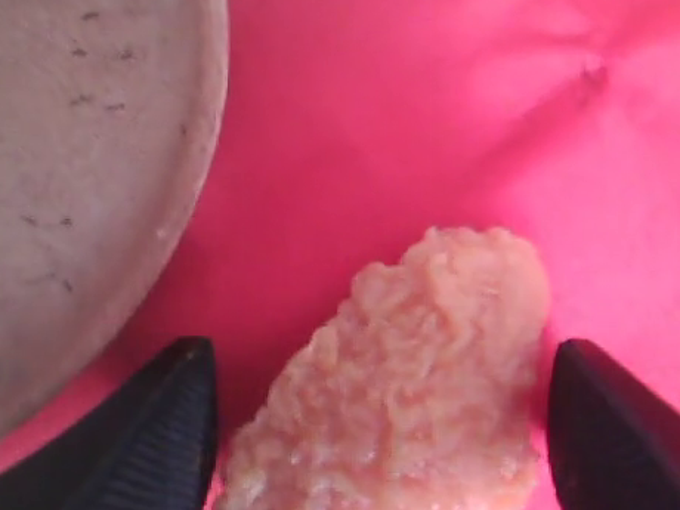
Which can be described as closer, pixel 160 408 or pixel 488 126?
pixel 160 408

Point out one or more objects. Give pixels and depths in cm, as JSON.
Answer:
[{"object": "nugget", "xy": [399, 382], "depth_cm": 11.0}]

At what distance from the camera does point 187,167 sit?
0.12 metres

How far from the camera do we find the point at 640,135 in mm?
131

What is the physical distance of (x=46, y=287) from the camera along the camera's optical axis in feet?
0.41

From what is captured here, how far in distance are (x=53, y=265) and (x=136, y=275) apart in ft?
0.05

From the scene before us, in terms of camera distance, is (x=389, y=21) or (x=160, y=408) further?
(x=389, y=21)

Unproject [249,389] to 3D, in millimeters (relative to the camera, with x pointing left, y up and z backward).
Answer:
(15, -23, -129)

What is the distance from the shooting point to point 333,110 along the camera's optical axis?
0.433 feet

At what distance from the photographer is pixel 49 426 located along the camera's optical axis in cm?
12.9

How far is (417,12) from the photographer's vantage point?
133 mm

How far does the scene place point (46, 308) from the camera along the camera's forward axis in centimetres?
12.4

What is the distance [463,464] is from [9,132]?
92 millimetres

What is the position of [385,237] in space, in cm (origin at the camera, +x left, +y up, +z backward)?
(-0.8, 0.3, -13.1)

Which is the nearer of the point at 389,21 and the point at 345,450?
the point at 345,450

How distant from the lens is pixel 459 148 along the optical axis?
0.432 feet

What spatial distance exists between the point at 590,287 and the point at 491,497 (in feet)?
0.14

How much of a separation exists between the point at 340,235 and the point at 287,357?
23 millimetres
